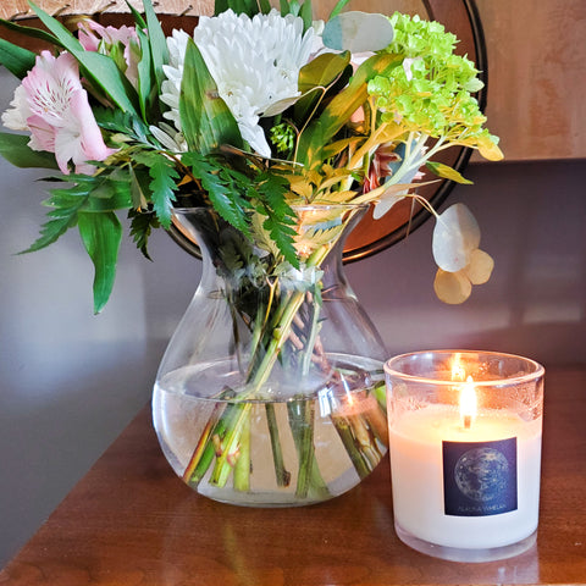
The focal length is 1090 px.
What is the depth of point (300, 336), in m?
0.67
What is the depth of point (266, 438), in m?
0.66
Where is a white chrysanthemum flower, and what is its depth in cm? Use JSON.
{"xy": [244, 66], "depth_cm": 59.4}
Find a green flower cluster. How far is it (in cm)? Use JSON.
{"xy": [431, 87], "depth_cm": 58.8}
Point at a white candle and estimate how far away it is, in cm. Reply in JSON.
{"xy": [476, 487], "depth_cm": 61.3}
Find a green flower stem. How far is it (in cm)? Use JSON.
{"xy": [264, 372], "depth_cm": 66.7}
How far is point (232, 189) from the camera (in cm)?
60.6
